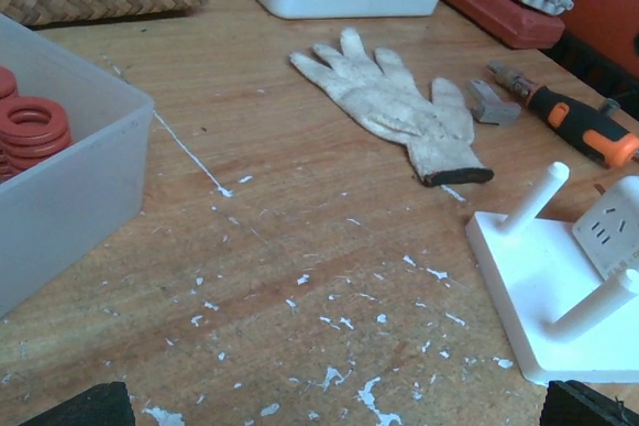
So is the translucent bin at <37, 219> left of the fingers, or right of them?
left
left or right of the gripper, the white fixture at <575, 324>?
right
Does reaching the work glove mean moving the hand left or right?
right
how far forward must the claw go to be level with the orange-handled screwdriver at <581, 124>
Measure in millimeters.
roughly 368 millimetres
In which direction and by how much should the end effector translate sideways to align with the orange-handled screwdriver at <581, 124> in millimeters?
243 millimetres to the right
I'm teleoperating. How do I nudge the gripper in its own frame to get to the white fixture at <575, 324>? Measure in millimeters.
129 millimetres to the right, 63 millimetres down, 121 millimetres forward
